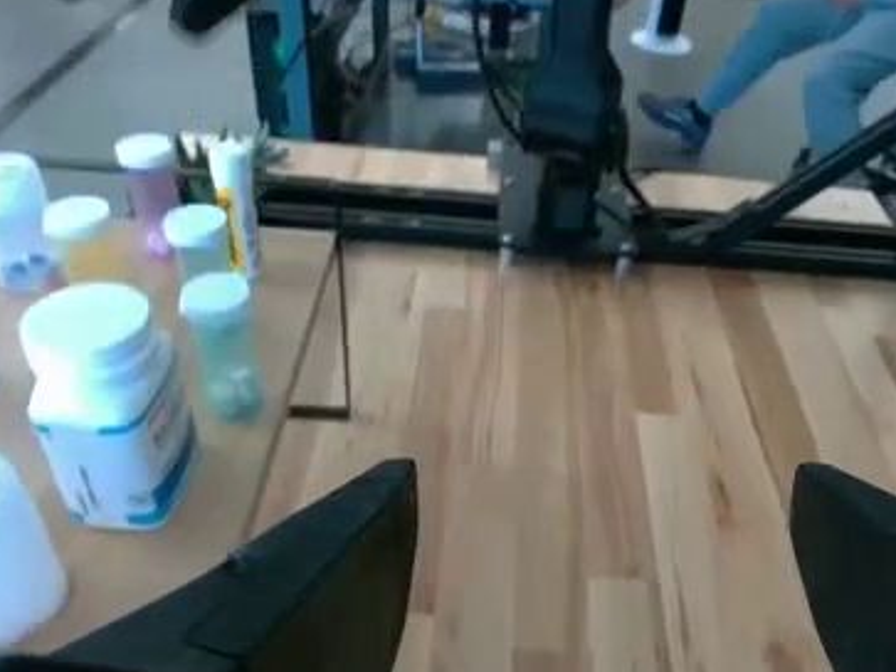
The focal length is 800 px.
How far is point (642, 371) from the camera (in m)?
0.631
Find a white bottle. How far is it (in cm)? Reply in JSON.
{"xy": [107, 406], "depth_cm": 26.1}
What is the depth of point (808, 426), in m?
0.600
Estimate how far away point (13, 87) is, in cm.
276.4
